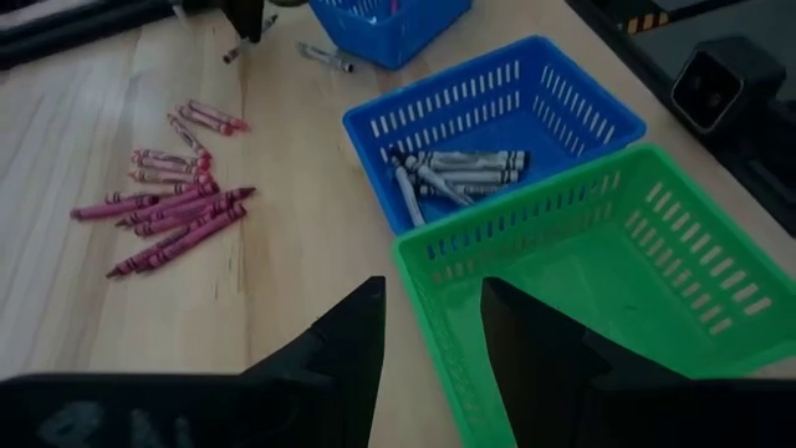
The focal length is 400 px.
<question>Gripper-to-blue basket at pixel <515, 101> alignment offset, please.
(A) 7.8 cm to the right; 4.1 cm down
(B) 7.8 cm to the left; 4.1 cm up
(C) 7.8 cm to the right; 4.1 cm up
(D) 7.8 cm to the left; 4.1 cm down</question>
<answer>(C) 7.8 cm to the right; 4.1 cm up</answer>
<question>gap between jaw tips and the silver-grey crayon at pixel <314, 54>?
(A) 19.4 cm
(B) 72.4 cm
(C) 37.5 cm</question>
<answer>(C) 37.5 cm</answer>
<question>Range to the bright green basket at pixel <612, 240>?
(A) 24.6 cm
(B) 83.5 cm
(C) 13.4 cm
(D) 45.4 cm</question>
<answer>(A) 24.6 cm</answer>
